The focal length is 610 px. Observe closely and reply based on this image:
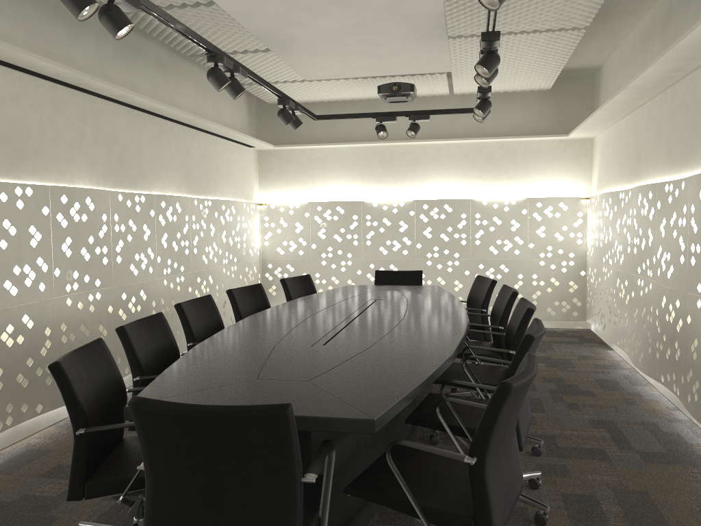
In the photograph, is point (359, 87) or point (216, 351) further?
point (359, 87)

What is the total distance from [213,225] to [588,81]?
414 cm

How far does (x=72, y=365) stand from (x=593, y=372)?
12.8 feet

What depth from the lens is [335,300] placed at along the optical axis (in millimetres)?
4061

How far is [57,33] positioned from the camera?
3.65 meters

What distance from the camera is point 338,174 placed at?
273 inches

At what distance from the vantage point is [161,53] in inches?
192

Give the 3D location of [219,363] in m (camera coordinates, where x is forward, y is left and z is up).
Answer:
(2.27, 0.49, -0.38)

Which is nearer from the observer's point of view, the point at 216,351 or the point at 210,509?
the point at 210,509

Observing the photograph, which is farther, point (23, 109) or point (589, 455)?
point (23, 109)

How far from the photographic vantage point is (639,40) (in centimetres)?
464

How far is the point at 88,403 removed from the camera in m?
1.99

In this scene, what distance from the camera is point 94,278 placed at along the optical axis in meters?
3.94

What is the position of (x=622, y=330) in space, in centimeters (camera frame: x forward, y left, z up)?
(490, -220, -54)

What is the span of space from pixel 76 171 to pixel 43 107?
44cm

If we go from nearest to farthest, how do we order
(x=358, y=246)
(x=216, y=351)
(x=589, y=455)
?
(x=216, y=351) < (x=589, y=455) < (x=358, y=246)

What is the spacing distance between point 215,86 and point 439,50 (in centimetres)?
128

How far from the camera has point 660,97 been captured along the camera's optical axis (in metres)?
4.14

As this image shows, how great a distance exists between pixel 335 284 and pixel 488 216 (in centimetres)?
184

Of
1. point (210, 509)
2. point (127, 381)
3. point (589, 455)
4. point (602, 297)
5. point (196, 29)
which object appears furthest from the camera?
point (602, 297)

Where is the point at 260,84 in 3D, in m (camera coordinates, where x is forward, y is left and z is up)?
(3.93, 0.58, 1.15)

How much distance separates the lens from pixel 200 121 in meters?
5.02

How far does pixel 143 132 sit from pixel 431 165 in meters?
3.25
